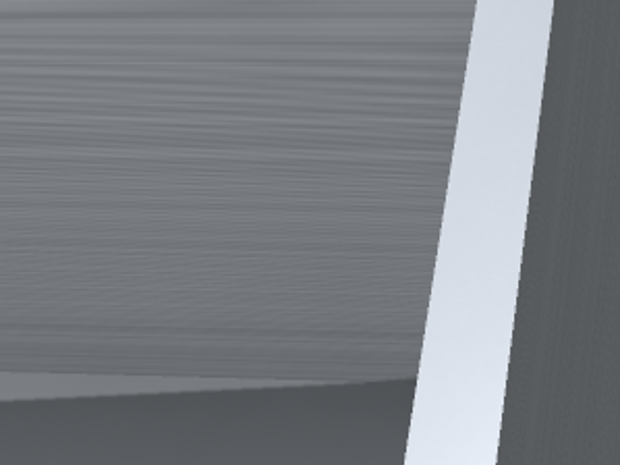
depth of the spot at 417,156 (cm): 46.8
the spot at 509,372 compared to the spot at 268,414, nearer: spot at 509,372
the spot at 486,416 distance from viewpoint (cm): 24.3
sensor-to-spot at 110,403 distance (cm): 53.6
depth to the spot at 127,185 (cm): 48.9
